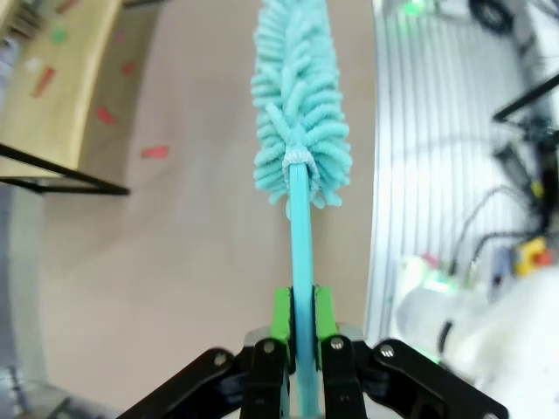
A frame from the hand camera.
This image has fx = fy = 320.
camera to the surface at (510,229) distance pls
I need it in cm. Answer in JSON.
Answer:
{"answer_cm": 61.1}
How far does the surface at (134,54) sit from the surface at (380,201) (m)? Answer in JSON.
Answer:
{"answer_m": 0.565}
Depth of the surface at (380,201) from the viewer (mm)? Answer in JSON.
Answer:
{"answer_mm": 621}
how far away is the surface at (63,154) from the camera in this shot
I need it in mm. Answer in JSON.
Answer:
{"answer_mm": 326}
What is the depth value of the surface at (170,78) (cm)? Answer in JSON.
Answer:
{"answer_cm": 49.7}
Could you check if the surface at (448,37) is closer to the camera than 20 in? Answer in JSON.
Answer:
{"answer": false}
